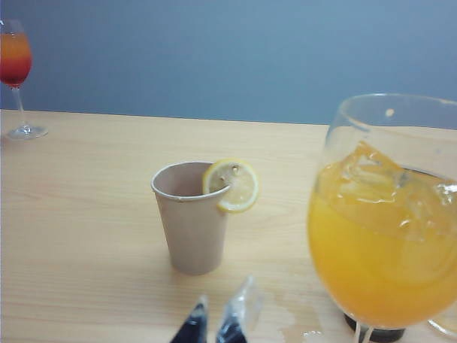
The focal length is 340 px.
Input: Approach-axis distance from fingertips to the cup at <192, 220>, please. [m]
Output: ~0.177m
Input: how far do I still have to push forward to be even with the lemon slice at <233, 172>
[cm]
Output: ~20.8cm
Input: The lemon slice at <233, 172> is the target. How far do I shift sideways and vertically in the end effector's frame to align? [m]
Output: left by 0.005m, down by 0.063m
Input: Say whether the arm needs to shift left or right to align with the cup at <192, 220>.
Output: left
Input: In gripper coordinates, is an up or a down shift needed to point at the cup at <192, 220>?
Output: down
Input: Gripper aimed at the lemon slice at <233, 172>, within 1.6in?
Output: no
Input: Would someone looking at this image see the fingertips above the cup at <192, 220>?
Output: no
